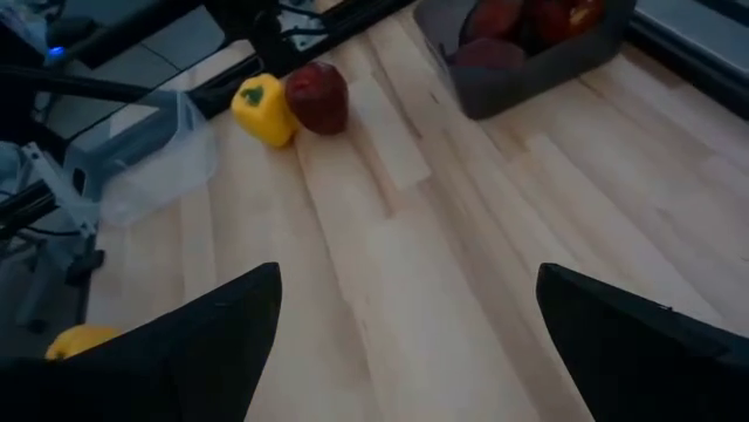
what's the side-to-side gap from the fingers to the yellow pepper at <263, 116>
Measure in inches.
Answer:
Something like 5.9 in left.
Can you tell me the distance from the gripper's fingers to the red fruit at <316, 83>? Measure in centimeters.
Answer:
That's about 36.5 cm.
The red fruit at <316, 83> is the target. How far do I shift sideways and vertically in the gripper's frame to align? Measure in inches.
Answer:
Shift 3.1 in left and 1.7 in up.
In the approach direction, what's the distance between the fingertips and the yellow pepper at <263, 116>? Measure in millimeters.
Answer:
Around 379 mm forward.
